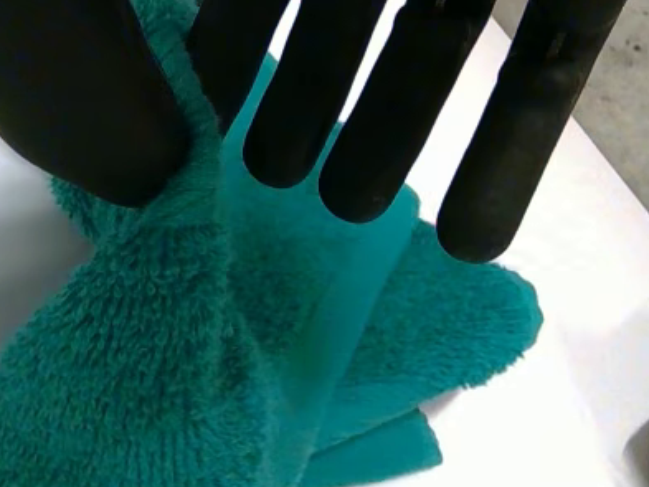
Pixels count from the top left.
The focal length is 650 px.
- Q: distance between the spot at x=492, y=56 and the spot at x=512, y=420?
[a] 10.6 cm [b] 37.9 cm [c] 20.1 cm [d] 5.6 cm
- [b]
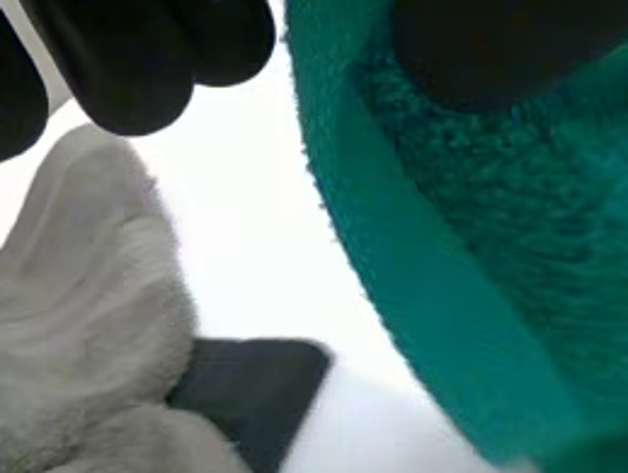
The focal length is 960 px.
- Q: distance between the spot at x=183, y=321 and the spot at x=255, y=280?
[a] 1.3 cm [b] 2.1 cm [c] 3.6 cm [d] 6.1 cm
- [c]
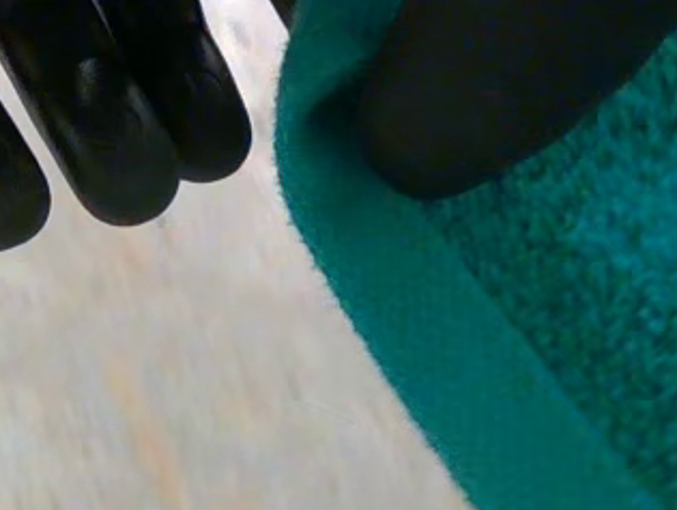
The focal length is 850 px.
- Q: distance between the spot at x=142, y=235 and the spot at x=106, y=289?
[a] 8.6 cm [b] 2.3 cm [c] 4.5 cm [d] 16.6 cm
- [c]
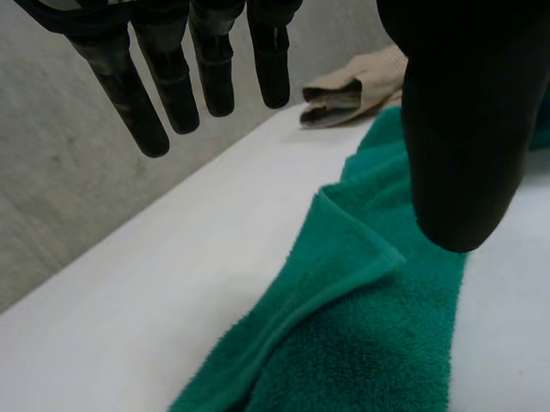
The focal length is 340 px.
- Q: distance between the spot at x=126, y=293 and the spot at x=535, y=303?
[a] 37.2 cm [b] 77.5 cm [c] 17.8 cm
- [a]
